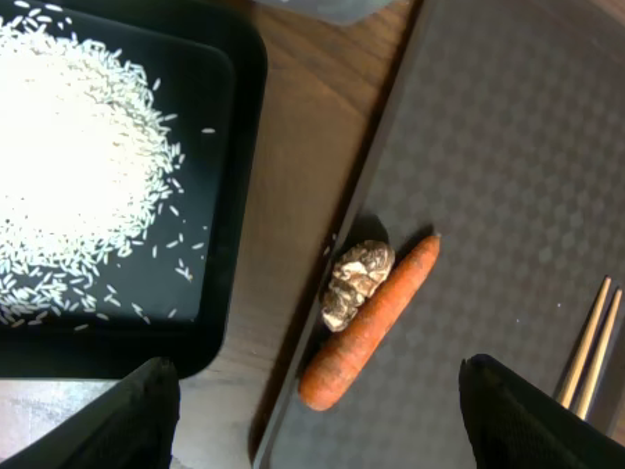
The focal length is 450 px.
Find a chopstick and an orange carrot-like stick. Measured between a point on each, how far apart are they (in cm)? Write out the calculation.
Chopstick: pixel (589, 386), depth: about 37.6 cm
Orange carrot-like stick: pixel (334, 369), depth: about 26.7 cm
Offset in the image plane: about 22.4 cm
Depth offset = 37.6 - 26.7 = 10.9 cm
Distance = sqrt(offset in the image plane^2 + depth offset^2) = sqrt(22.4^2 + 10.9^2) = 24.9 cm
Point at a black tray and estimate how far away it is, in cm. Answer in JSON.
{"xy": [196, 46], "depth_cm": 24.7}
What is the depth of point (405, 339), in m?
0.314
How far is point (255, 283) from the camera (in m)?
0.277
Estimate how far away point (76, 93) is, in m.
0.231
